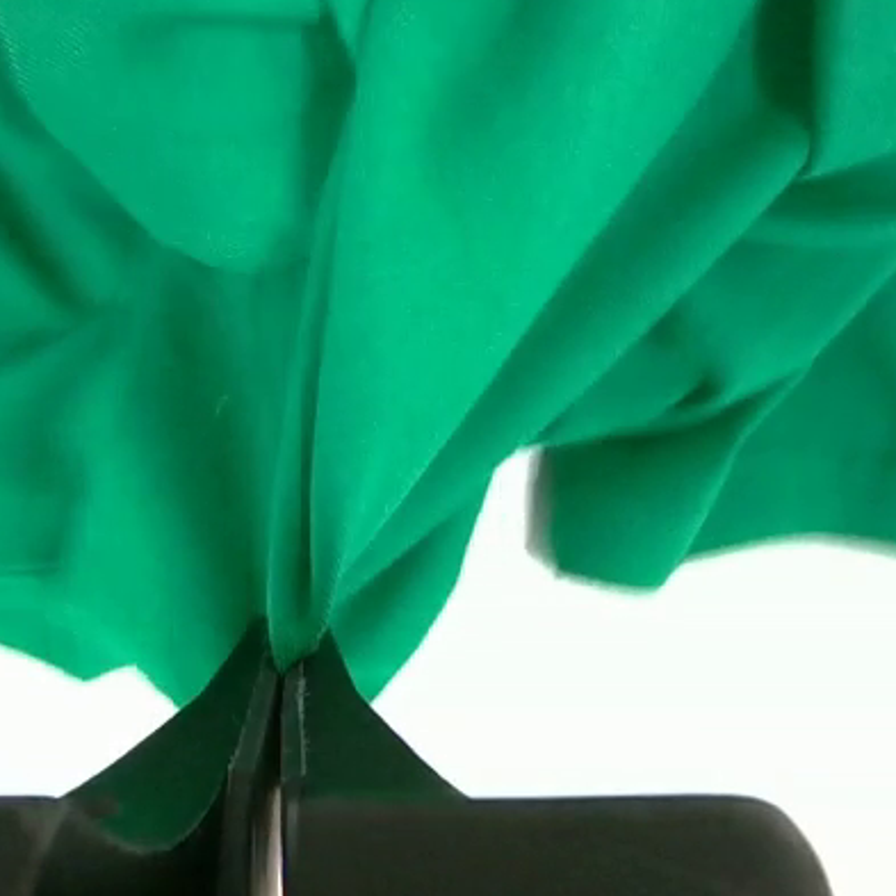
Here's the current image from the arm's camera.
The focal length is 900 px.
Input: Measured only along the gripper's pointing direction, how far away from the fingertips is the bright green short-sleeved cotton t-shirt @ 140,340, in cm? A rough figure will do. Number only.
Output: 5
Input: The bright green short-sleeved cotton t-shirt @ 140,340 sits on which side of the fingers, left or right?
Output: left
